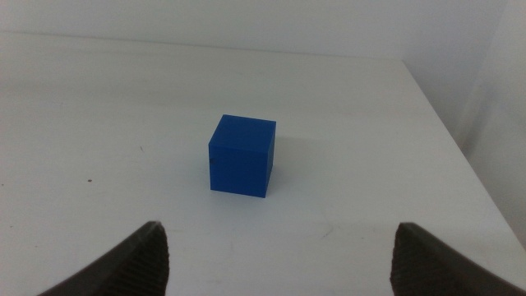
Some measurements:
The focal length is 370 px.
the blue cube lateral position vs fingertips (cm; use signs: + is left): 2.4
